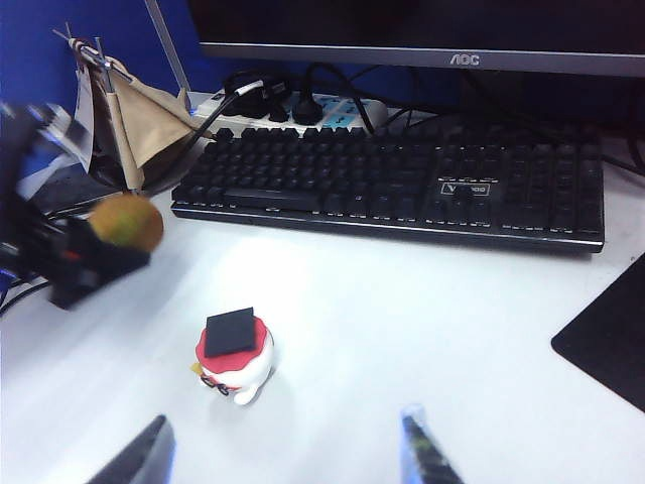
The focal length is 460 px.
Question: The spot at pixel 457,202 vs the doll at 234,355: is the first one farther from the camera?
Answer: Yes

Question: The kiwi at 129,223 vs the spot at pixel 338,240: is the first one farther from the camera?
Answer: No

Question: Determine whether the spot at pixel 573,223 or the spot at pixel 28,344 is closer to the camera.
Answer: spot at pixel 573,223

Question: From this vantage point, how far off is the spot at pixel 347,18? Give it in cm. Number only.
Answer: 41.5

